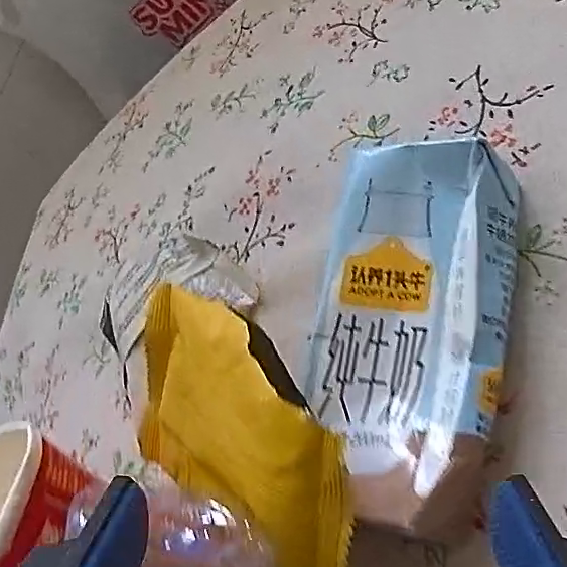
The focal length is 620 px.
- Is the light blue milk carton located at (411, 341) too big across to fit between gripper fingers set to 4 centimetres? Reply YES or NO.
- YES
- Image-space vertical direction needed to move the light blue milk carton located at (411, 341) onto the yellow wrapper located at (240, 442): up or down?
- down
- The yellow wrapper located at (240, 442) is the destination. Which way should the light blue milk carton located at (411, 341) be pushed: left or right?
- left
